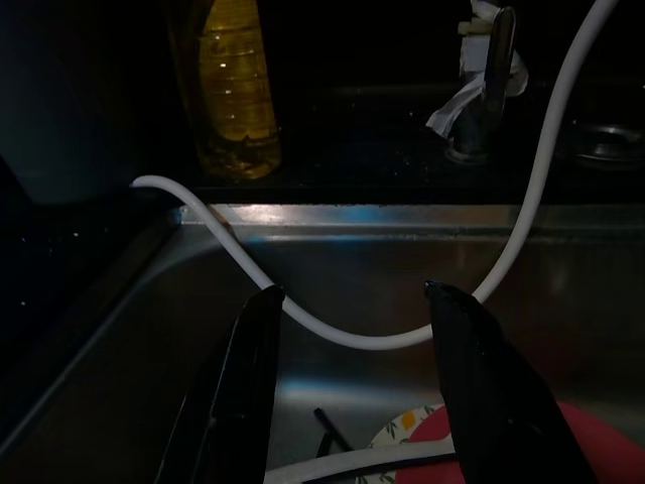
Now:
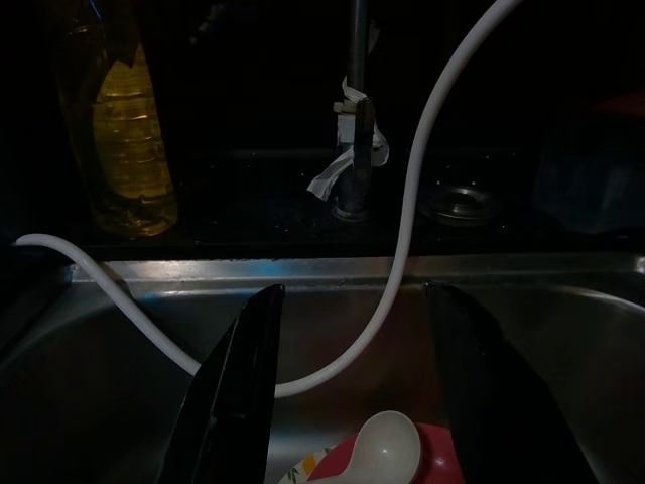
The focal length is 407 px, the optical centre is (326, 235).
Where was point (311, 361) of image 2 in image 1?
[417, 316]
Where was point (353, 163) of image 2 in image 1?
[482, 93]
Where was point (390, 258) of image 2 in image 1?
[515, 206]
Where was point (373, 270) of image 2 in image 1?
[493, 220]
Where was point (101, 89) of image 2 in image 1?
[207, 21]
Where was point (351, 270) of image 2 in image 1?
[468, 219]
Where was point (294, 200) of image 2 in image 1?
[401, 142]
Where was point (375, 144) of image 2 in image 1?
[511, 69]
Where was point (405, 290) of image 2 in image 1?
[532, 244]
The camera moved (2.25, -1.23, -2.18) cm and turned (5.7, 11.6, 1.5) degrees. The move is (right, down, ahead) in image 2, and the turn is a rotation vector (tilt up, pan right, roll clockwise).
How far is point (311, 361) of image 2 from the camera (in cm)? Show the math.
Same point in image 1: (417, 316)
Lens distortion: small
Without the rotation = (417, 316) rotated by (-5.7, -11.6, -1.5) degrees = (337, 355)
Disparity in x = 337 - 311 = 26 px
Pixels from centre = 337 - 326 = 11 px
Depth = (focal length * move right - pixels from centre * move ahead) / disparity = (407 * 2.25 - 11 * (-2.18)) / 26 = (915.75 - (-23.98)) / 26 = 939.73 / 26 = 36.1 cm
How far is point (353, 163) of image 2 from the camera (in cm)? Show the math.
Same point in image 1: (482, 93)
Lens distortion: small
Without the rotation = (482, 93) rotated by (-5.7, -11.6, -1.5) degrees = (387, 141)
Disparity in x = 387 - 353 = 34 px
Pixels from centre = 387 - 326 = 61 px
Depth = (focal length * move right - pixels from centre * move ahead) / disparity = (407 * 2.25 - 61 * (-2.18)) / 34 = (915.75 - (-132.98)) / 34 = 1048.73 / 34 = 30.8 cm
